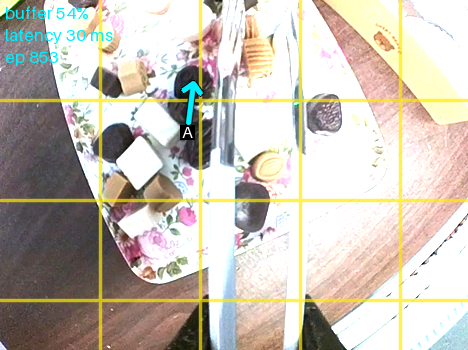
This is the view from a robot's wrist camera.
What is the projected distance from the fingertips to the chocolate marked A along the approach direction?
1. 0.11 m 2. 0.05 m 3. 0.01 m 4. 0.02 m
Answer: 1
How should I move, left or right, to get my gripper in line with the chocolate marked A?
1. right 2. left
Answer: 2
